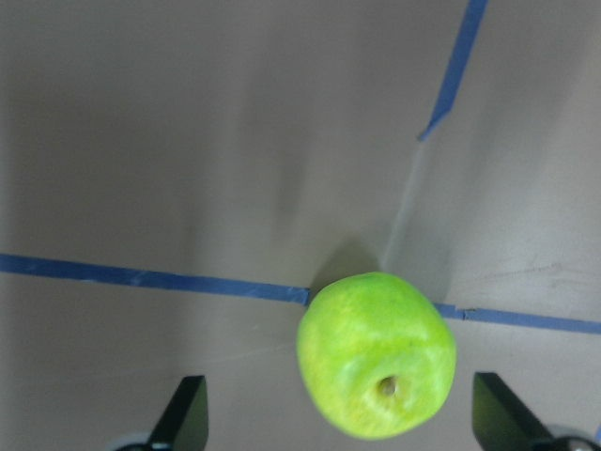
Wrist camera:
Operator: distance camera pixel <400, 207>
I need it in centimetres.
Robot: 24.2 centimetres.
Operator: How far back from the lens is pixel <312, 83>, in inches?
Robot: 8.1 inches.
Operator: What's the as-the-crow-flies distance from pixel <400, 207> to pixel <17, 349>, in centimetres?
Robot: 21.8 centimetres.
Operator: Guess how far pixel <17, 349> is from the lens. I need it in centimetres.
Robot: 22.7 centimetres.
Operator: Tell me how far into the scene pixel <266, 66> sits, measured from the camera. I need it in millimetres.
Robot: 200 millimetres.
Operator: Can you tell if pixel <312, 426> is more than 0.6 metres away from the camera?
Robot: No.
